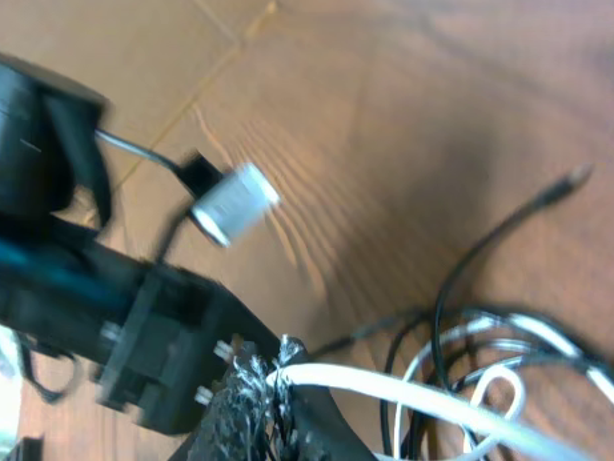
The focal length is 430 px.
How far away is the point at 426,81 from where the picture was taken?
39.0 centimetres

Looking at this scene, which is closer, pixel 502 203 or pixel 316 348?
pixel 502 203

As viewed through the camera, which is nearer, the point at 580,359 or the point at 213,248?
the point at 580,359

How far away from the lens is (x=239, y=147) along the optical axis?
540 millimetres

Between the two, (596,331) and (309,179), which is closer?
(596,331)

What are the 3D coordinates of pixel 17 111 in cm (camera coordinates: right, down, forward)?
(-11.8, -4.9, 16.4)

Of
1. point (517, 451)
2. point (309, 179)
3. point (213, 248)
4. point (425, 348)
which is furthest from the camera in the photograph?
point (213, 248)

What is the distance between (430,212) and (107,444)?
0.38 m

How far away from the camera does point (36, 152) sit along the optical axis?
0.17 metres

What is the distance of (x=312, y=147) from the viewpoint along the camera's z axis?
44.4 cm

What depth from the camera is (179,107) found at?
689 millimetres

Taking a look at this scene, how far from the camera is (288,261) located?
382 mm

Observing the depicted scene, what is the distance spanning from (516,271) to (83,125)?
0.801ft

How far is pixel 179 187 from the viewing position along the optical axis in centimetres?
58.7

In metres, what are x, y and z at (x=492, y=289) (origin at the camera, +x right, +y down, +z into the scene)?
(0.108, 0.035, 0.266)

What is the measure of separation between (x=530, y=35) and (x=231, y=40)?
1.515ft

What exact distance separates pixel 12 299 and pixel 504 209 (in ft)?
0.92

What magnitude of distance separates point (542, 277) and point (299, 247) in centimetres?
19.0

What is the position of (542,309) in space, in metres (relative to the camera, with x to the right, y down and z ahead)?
(0.125, 0.043, 0.245)

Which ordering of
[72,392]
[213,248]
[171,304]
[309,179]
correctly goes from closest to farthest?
1. [171,304]
2. [309,179]
3. [213,248]
4. [72,392]

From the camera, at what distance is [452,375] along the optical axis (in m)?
0.26

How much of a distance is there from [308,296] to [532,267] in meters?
0.16

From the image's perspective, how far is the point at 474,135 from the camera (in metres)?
0.33
